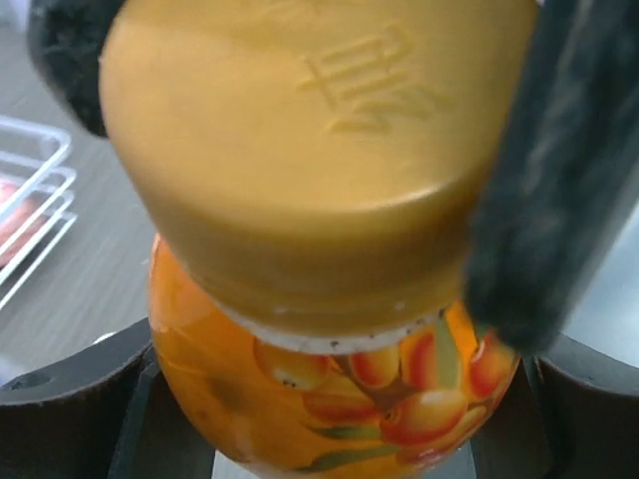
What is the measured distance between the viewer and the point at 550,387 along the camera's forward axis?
76 millimetres

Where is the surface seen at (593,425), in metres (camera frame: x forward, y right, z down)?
(0.062, 0.035, 0.024)

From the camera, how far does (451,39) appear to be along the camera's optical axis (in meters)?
0.052

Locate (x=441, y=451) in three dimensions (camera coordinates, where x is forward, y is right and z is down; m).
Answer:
(0.088, 0.021, 0.037)

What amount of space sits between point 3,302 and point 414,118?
1.723 ft

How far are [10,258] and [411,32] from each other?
518 mm

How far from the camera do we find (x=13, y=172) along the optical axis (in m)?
0.597

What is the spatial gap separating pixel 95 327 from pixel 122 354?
0.423 m

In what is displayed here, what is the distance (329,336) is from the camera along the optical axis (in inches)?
2.61

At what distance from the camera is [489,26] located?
52 millimetres

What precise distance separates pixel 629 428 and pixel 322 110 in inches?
1.92

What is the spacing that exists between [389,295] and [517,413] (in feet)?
0.148

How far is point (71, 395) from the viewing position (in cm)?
6.6

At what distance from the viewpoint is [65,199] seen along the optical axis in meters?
0.563

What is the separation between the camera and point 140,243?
0.542 m

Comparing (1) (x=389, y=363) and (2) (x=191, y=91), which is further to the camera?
(1) (x=389, y=363)

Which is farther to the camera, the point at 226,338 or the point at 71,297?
the point at 71,297

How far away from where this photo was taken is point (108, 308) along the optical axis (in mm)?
489

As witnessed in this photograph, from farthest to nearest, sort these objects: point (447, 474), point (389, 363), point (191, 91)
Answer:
point (447, 474), point (389, 363), point (191, 91)

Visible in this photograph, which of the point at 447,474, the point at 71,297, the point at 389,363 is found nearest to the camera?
the point at 389,363

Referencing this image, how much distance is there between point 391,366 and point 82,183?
0.597 m

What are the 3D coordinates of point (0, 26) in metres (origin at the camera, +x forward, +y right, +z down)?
(0.809, -0.500, -0.335)
